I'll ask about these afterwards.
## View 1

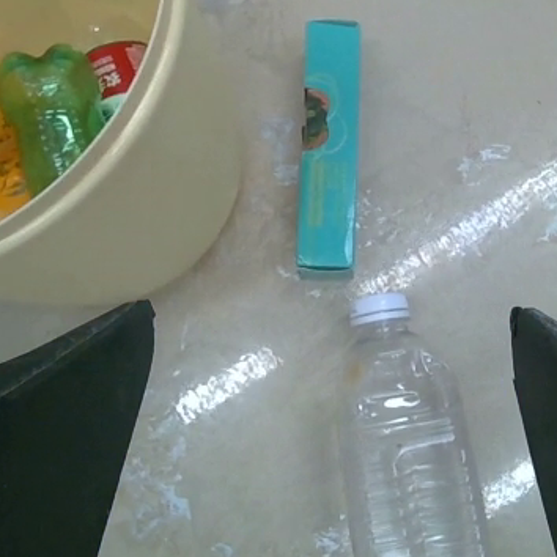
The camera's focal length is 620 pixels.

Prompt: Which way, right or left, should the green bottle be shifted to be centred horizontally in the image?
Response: Right.

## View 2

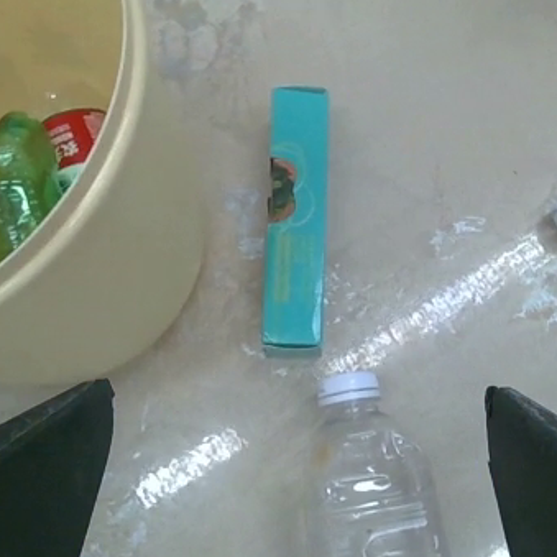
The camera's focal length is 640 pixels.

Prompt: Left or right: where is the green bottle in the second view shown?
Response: Left.

